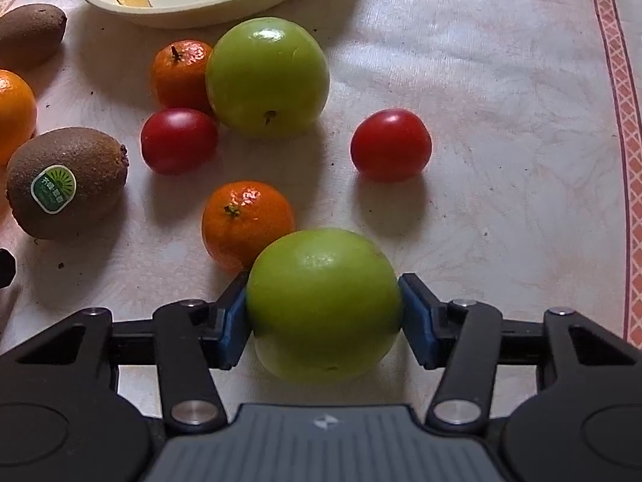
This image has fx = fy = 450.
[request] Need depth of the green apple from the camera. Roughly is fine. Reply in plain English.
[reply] 110 mm, roughly.
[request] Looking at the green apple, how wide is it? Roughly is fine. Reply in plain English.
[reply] Just about 42 mm.
